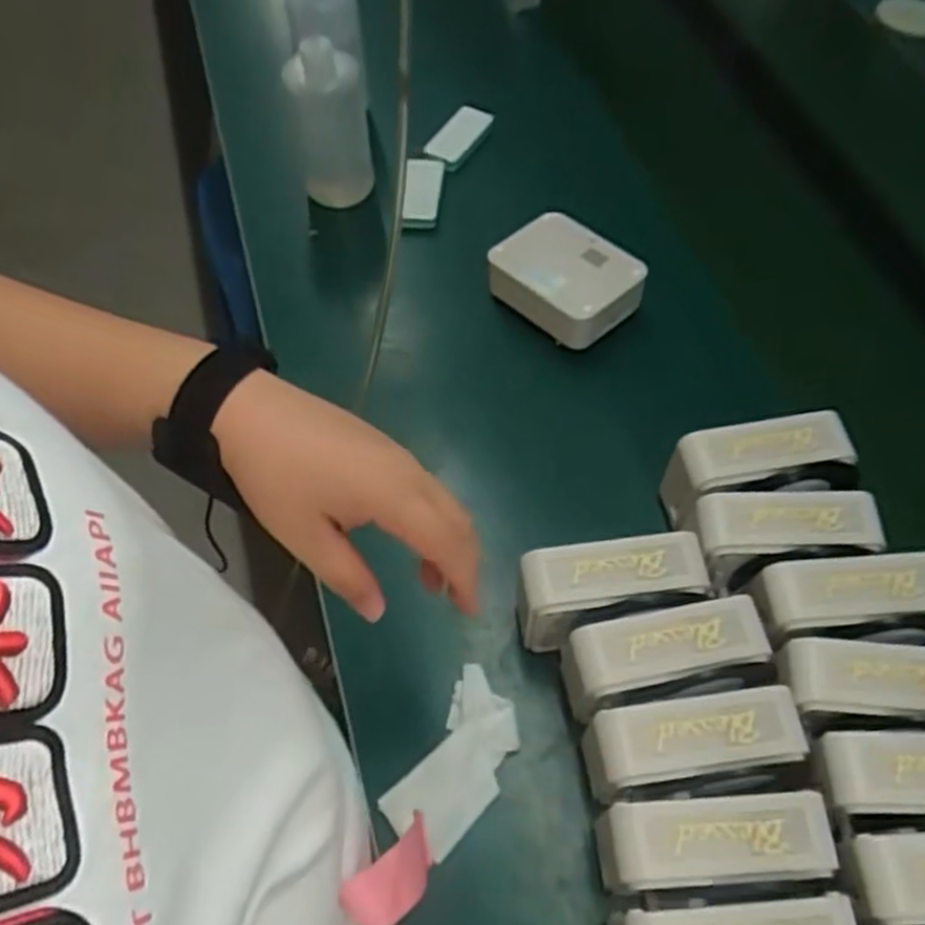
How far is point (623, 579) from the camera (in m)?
0.575
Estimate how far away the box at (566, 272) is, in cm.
77.2
